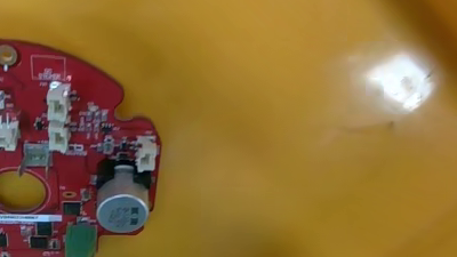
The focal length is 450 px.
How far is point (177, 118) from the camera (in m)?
0.152
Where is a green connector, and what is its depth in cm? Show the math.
Location: (80, 245)
Endpoints: (65, 254), (94, 254)
Span in pixels = 94 − 65 = 29 px
Physical span ≈ 1.0 cm
Depth = focal length × physical span / span in pixels = 450 × 1.0 / 29 = 15.5 cm
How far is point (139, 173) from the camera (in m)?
0.141
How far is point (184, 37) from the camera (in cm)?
14.1
